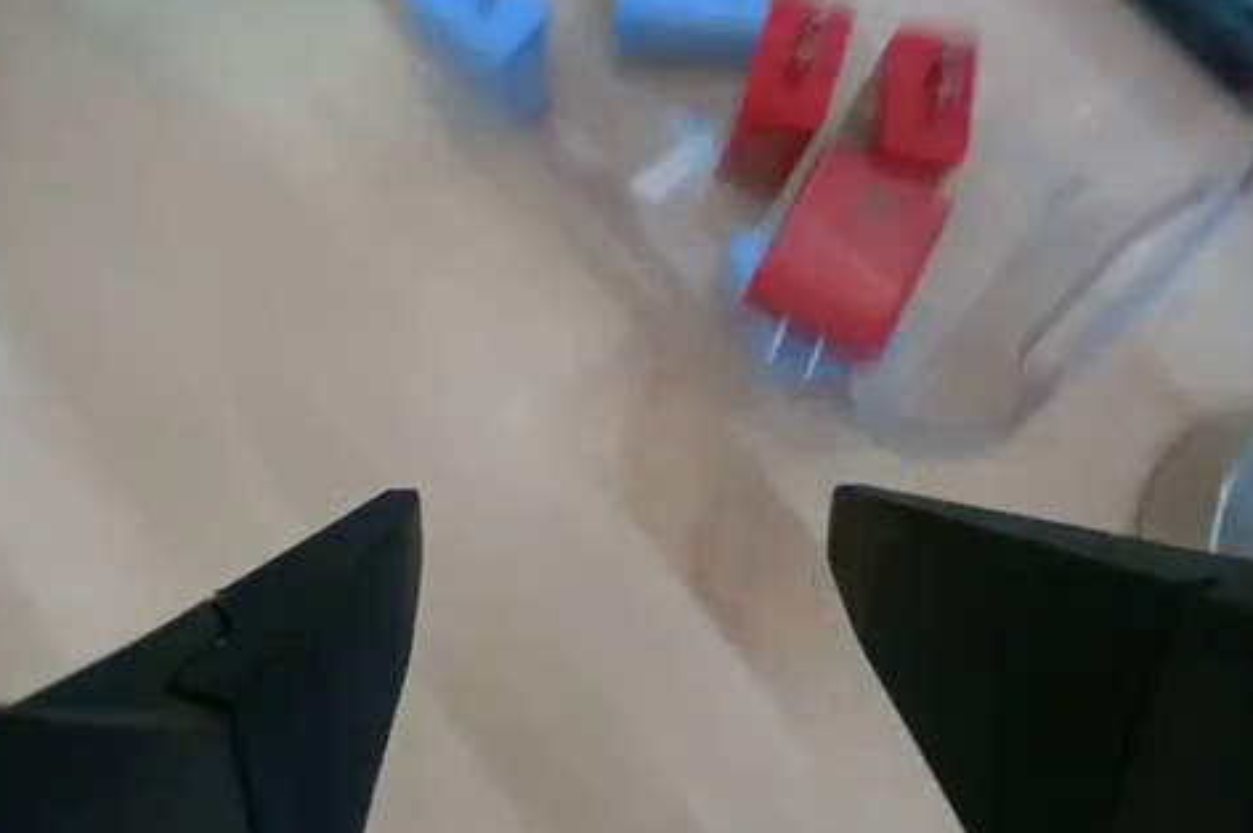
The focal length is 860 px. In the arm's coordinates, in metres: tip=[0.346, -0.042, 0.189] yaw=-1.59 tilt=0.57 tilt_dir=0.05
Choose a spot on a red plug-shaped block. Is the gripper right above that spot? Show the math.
Red plug-shaped block: at (834, 279)
Spot straight below the gripper: (614, 549)
Gap right in the image: about 0.068 m
Gap up in the image: about 0.080 m
Image right, in the arm's axes = (cos(yaw), sin(yaw)) = (cos(-1.59), sin(-1.59)) = (-0.019, -1.000)
Image up, in the arm's axes = (-sin(yaw), cos(yaw)) = (1.000, -0.019)
Move = gap right * image right + gap up * image up = 0.068 * (-0.019, -1.000) + 0.080 * (1.000, -0.019) = (0.079, -0.070) m
Target = tip + move = (0.346, -0.042) + (0.079, -0.070) = (0.425, -0.112) m
Length of the move = sqrt(0.079^2 + (-0.070)^2) = 0.106 m
Lined up (within 0.02 m)? 0.106 >= 0.02, so no
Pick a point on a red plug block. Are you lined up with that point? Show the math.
Red plug block: at (927, 67)
Spot straight below the gripper: (614, 549)
Gap right in the image: about 0.102 m
Gap up in the image: about 0.151 m
Image right, in the arm's axes = (cos(yaw), sin(yaw)) = (cos(-1.59), sin(-1.59)) = (-0.019, -1.000)
Image up, in the arm's axes = (-sin(yaw), cos(yaw)) = (1.000, -0.019)
Move = gap right * image right + gap up * image up = 0.102 * (-0.019, -1.000) + 0.151 * (1.000, -0.019) = (0.149, -0.105) m
Target = tip + move = (0.346, -0.042) + (0.149, -0.105) = (0.495, -0.147) m
Length of the move = sqrt(0.149^2 + (-0.105)^2) = 0.182 m
Lined up (within 0.02 m)? 0.182 >= 0.02, so no
